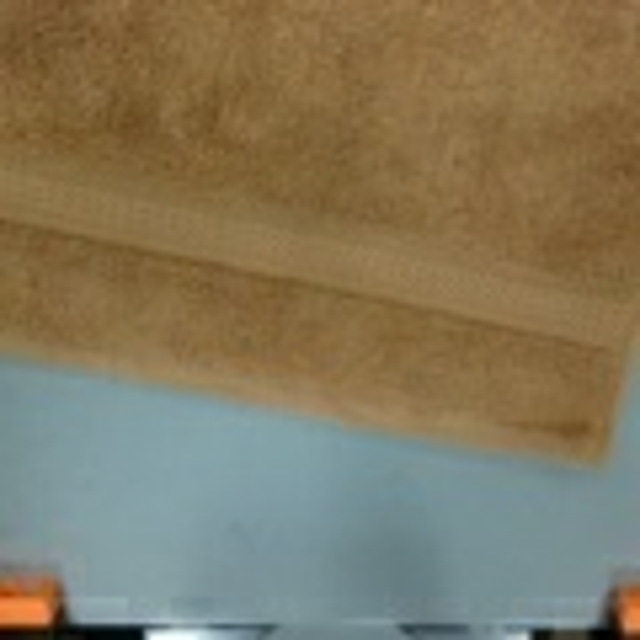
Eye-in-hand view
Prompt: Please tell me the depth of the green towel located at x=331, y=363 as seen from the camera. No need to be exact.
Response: Not found

